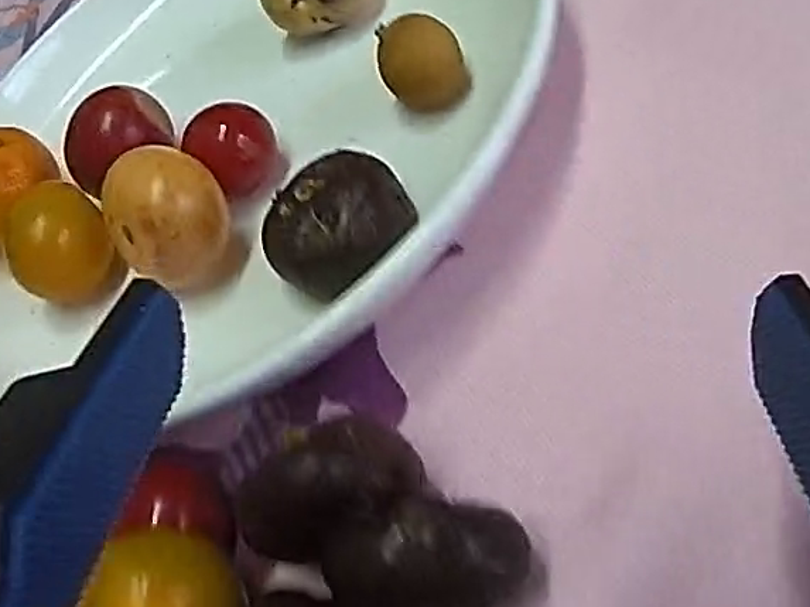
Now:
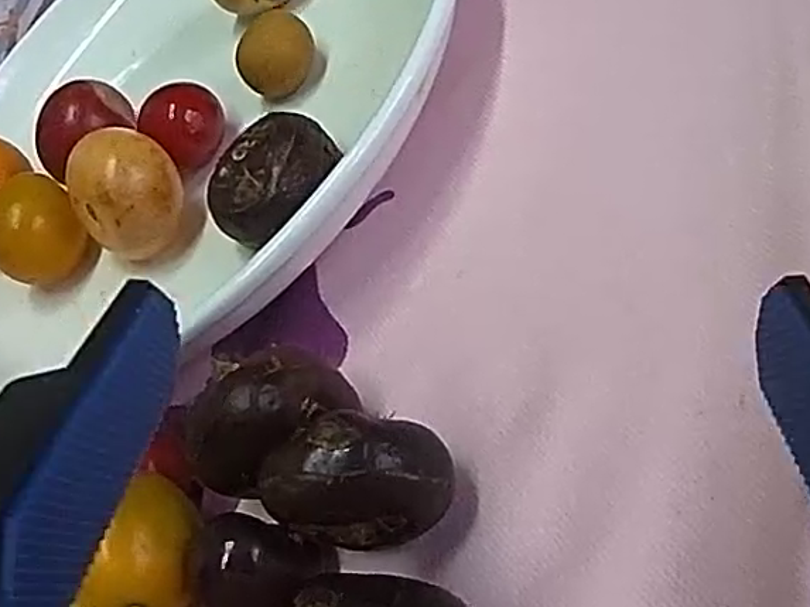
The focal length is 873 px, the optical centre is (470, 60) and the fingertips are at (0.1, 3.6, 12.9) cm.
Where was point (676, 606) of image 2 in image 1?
out of view
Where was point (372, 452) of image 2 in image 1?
[457, 540]
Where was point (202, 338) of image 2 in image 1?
[253, 388]
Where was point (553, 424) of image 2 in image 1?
[633, 511]
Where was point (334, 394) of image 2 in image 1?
[405, 468]
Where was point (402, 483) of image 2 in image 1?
[483, 571]
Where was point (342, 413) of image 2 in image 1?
[423, 495]
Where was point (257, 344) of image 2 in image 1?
[312, 401]
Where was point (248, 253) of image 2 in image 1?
[306, 302]
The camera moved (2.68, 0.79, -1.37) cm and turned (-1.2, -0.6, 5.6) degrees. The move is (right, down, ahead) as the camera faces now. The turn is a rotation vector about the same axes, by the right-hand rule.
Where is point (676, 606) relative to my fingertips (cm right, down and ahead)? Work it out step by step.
Same point in image 1: out of view, so can't triangulate
Estimated depth ≈ 13.8 cm
Right of the camera ≈ 3.9 cm
Down from the camera ≈ 10.3 cm
From the fingertips = (right, down, depth) − fingertips = (3.9, 10.3, 13.8) − (0.1, 3.6, 12.9) = (3.8, 6.7, 0.9) cm
Is that point where the fingertips would close? no
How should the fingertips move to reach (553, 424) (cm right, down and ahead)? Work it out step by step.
Same point in image 1: (633, 511)
Lens distortion: too large to triangulate
Estimated depth ≈ 17.9 cm
Right of the camera ≈ 1.8 cm
Down from the camera ≈ 8.0 cm
From the fingertips = (right, down, depth) − fingertips = (1.8, 8.0, 17.9) − (0.1, 3.6, 12.9) = (1.7, 4.4, 5.0) cm
Is that point where the fingertips would close? no
